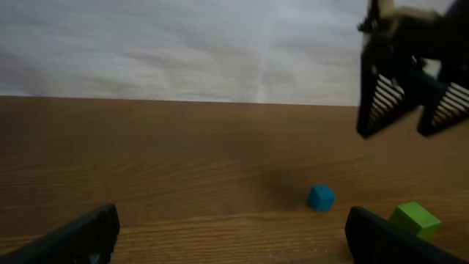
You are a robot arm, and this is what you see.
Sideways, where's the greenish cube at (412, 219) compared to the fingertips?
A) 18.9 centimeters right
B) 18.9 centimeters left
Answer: A) 18.9 centimeters right
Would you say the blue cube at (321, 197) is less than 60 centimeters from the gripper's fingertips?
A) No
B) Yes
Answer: B) Yes
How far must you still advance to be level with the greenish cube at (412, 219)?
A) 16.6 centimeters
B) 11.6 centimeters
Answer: B) 11.6 centimeters
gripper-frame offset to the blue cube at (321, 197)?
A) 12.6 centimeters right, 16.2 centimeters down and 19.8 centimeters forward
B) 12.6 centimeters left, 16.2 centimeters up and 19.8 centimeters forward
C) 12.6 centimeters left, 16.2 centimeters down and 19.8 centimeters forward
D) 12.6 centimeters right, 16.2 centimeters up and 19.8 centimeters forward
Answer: A) 12.6 centimeters right, 16.2 centimeters down and 19.8 centimeters forward
